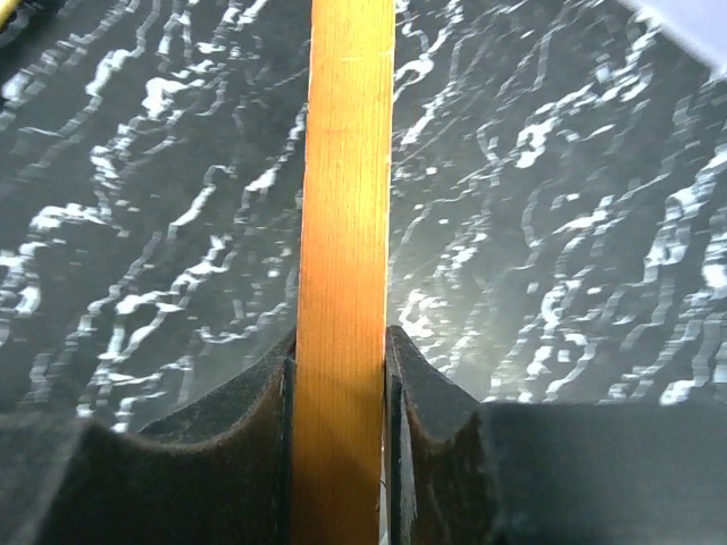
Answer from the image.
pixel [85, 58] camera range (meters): 0.452
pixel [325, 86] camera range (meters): 0.136
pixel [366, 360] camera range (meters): 0.128
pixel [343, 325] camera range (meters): 0.129
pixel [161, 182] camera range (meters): 0.447
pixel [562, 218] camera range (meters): 0.462
